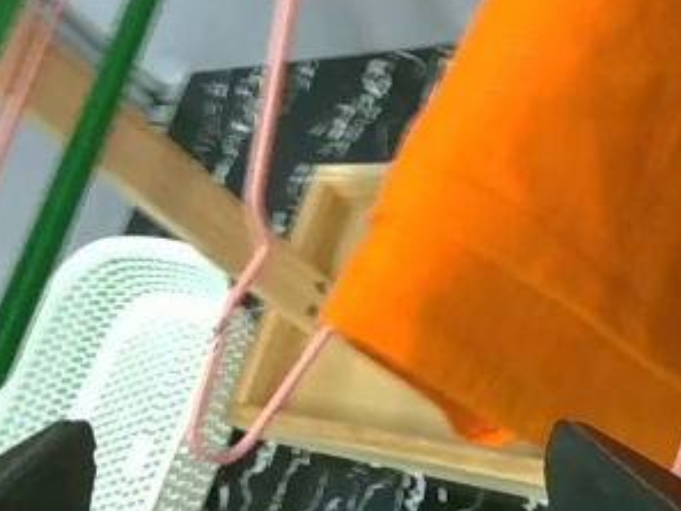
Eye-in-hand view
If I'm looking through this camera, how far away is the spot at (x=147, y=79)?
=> The camera is 107.9 centimeters from the spot at (x=147, y=79).
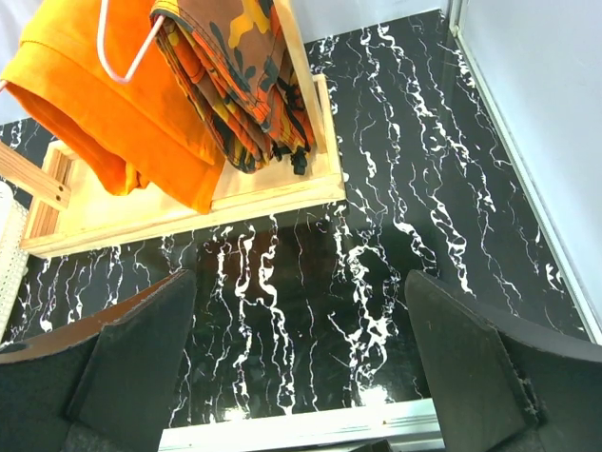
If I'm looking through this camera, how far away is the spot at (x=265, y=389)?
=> The camera is 49.1 centimeters from the spot at (x=265, y=389).
